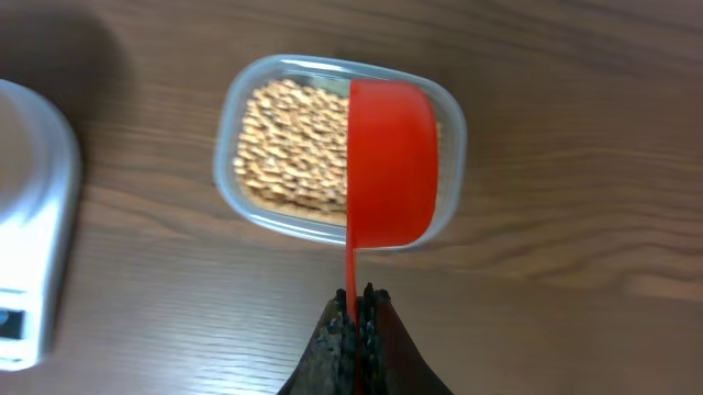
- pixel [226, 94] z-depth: 309 mm
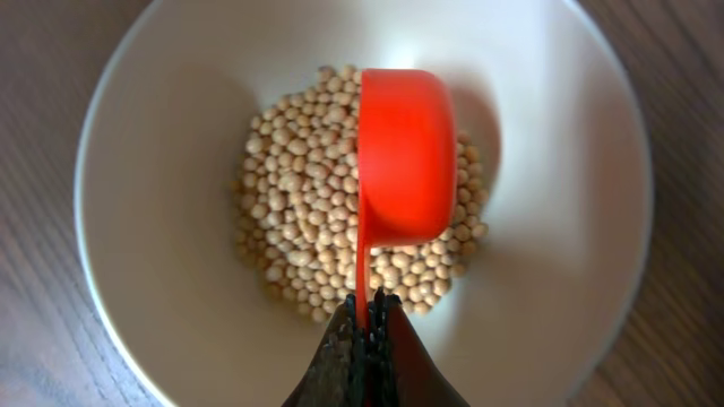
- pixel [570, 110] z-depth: 145 mm
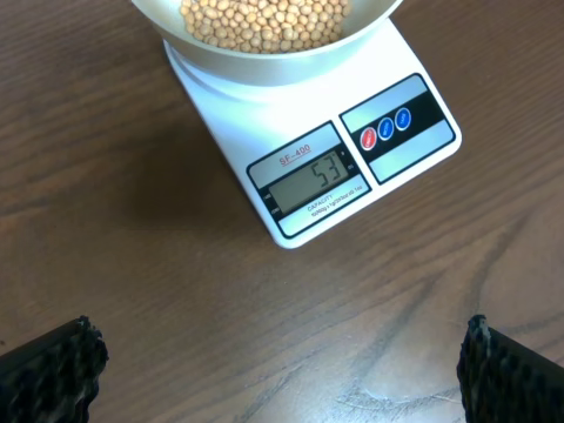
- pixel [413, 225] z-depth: 268 mm
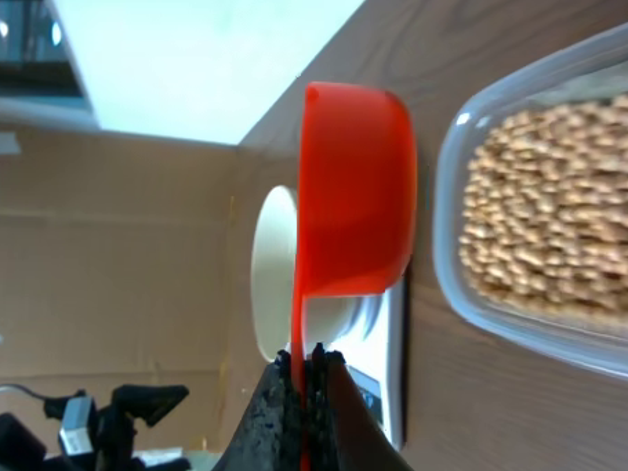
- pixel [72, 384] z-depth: 1072 mm
